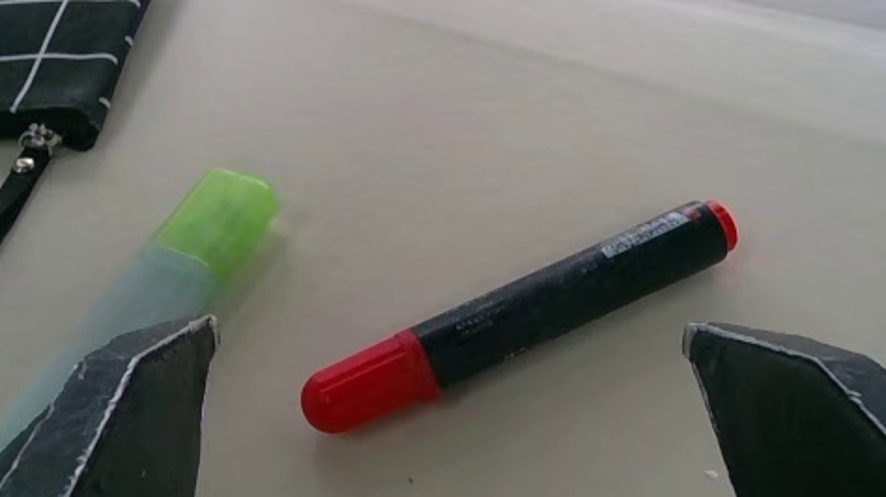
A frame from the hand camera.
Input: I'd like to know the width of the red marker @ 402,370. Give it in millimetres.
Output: 16mm
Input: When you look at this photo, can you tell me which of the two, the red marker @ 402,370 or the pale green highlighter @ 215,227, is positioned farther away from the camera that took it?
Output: the pale green highlighter
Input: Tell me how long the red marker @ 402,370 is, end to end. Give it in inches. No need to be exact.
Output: 5in
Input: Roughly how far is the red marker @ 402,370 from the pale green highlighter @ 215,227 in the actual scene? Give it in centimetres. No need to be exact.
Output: 8cm
